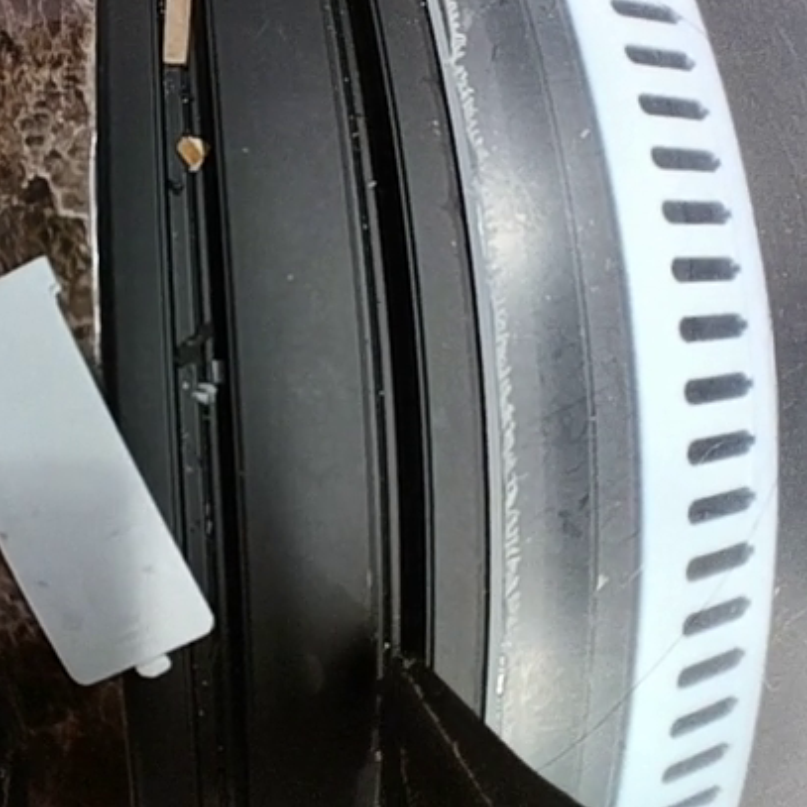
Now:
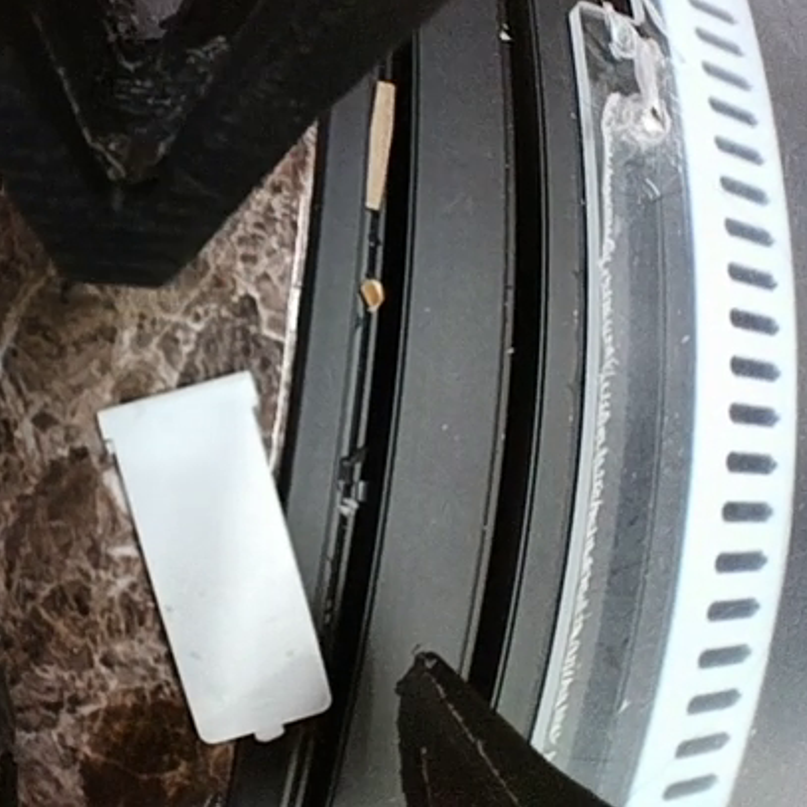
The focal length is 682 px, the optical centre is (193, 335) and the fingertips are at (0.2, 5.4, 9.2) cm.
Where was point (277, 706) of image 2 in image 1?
[151, 632]
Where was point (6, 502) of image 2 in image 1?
out of view
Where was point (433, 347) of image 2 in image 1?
[258, 190]
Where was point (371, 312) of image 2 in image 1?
[194, 171]
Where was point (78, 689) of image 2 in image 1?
out of view
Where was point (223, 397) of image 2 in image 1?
[20, 290]
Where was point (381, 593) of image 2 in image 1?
[251, 487]
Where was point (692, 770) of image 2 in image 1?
[709, 647]
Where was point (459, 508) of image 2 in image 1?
[330, 371]
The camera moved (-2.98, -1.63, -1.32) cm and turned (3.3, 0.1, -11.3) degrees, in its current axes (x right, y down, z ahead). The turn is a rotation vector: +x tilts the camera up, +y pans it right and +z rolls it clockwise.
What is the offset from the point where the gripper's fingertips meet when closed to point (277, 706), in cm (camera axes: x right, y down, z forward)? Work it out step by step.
Match in image 1: (151, 632)
Lens distortion: too large to triangulate
Depth by eye ≈ 10.4 cm
Right of the camera ≈ 1.4 cm
Down from the camera ≈ 6.3 cm
Offset = (right, down, depth) - fingertips = (1.4, 6.3, 10.4) - (0.2, 5.4, 9.2) = (1.2, 0.9, 1.2) cm
Would closing now pinch that exact spot? maybe
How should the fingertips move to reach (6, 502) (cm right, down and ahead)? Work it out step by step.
Match in image 1: out of view, so can't triangulate
Depth by eye ≈ 11.2 cm
Right of the camera ≈ -3.2 cm
Down from the camera ≈ 2.9 cm
Offset = (right, down, depth) - fingertips = (-3.2, 2.9, 11.2) - (0.2, 5.4, 9.2) = (-3.4, -2.5, 2.0) cm
Would closing now pinch that exact spot? no
